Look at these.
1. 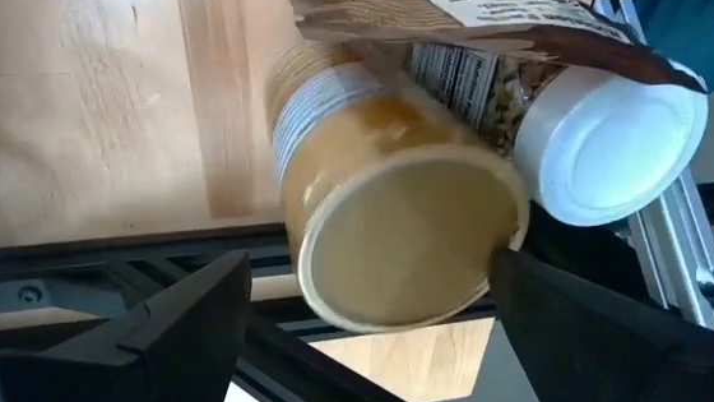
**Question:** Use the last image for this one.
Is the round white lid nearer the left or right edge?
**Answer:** Right.

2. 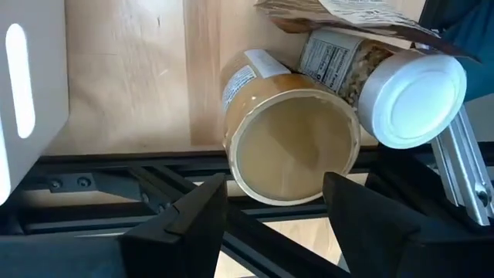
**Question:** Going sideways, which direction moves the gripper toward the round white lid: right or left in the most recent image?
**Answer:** Right.

